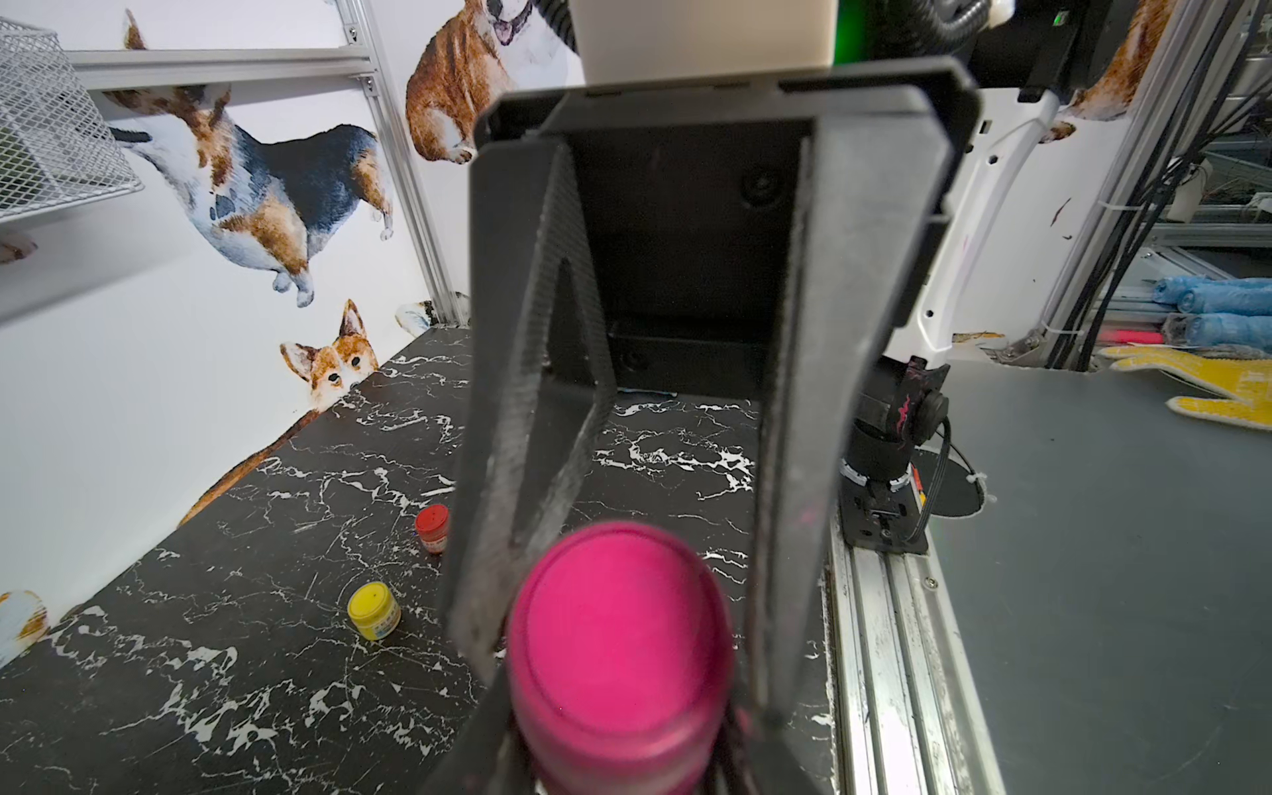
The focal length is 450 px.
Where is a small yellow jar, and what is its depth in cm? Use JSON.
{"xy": [373, 605], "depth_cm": 38.1}
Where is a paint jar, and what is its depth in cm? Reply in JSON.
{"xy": [434, 517], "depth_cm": 44.7}
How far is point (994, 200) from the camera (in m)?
0.319
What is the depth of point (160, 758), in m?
0.330
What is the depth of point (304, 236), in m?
0.672
